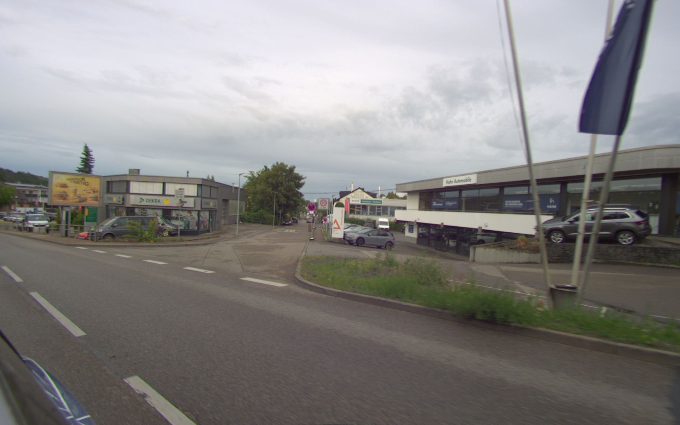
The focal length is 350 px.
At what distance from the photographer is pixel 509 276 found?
1314 cm

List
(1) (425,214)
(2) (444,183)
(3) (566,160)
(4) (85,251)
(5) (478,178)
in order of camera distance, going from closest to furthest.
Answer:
1. (4) (85,251)
2. (3) (566,160)
3. (5) (478,178)
4. (2) (444,183)
5. (1) (425,214)

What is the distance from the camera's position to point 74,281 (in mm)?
8059

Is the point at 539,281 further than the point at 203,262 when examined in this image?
Yes

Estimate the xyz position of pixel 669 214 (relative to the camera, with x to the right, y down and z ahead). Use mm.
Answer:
(15839, 151, 16736)

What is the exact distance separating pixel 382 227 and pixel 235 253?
4882 cm

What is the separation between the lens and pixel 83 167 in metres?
50.5

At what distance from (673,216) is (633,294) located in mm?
9816

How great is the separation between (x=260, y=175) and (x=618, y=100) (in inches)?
2745

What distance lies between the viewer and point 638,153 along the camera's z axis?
16.7 meters

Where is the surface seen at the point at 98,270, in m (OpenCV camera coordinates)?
(-6.50, 1.59, 9.72)

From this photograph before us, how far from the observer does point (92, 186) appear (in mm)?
31731

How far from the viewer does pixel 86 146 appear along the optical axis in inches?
1989

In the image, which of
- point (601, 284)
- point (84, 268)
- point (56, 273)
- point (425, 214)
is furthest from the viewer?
point (425, 214)

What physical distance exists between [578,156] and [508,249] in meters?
6.30

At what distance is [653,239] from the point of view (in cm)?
1589

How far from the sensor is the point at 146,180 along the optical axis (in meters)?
39.1

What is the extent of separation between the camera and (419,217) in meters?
39.1

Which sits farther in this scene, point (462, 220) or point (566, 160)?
point (462, 220)

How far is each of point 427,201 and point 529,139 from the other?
37.7 m

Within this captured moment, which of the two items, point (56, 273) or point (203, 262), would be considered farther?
point (203, 262)

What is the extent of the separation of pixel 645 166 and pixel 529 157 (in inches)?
570

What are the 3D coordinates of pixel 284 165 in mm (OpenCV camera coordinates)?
(-9987, -8767, 70432)
